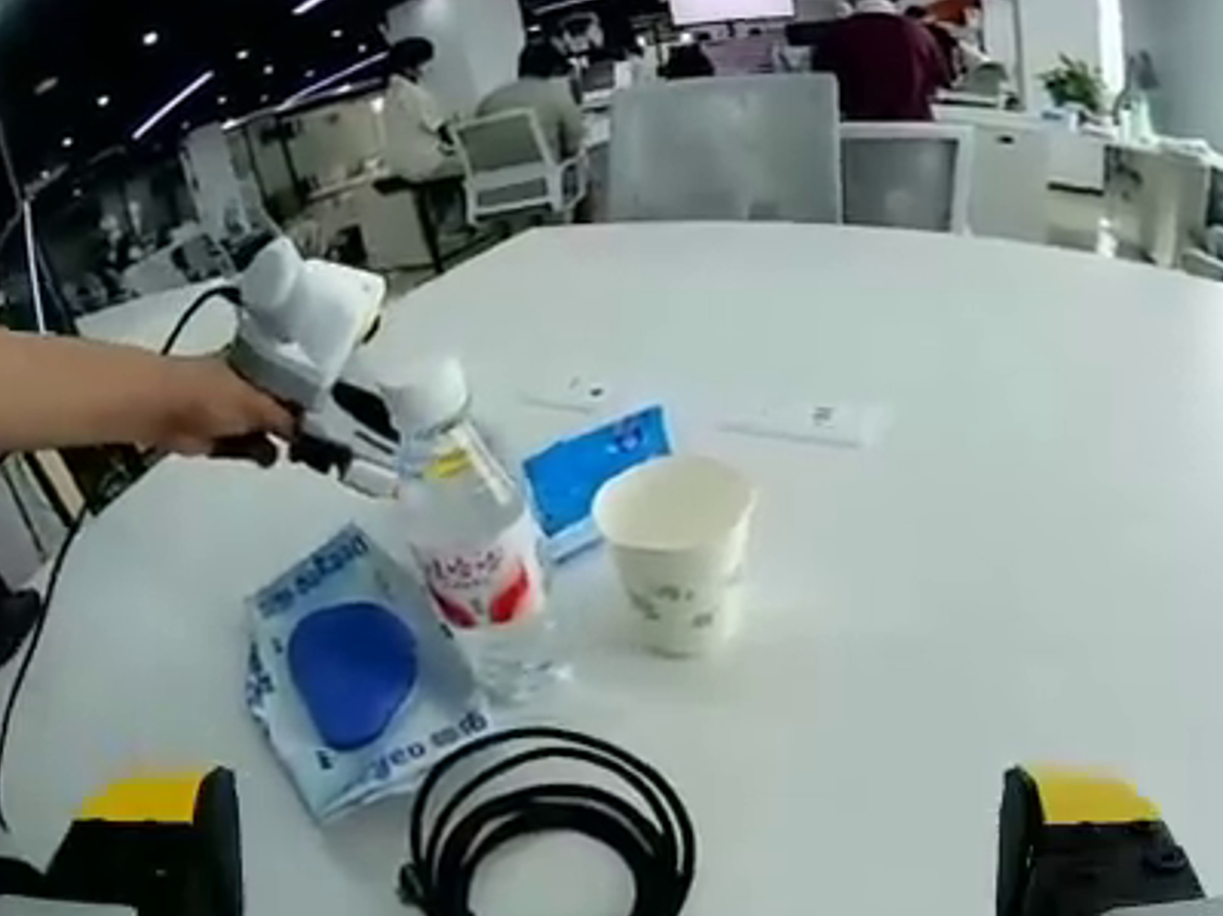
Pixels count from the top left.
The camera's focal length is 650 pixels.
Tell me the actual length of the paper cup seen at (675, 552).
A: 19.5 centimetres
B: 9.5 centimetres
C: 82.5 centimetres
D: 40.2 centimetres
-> B
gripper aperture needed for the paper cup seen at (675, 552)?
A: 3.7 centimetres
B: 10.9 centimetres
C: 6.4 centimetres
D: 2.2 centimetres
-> C
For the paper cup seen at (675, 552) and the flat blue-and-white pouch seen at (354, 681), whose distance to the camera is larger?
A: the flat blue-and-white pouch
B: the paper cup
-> A
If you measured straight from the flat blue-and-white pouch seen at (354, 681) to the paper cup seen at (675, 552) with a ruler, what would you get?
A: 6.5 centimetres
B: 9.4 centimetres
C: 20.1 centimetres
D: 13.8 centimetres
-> C
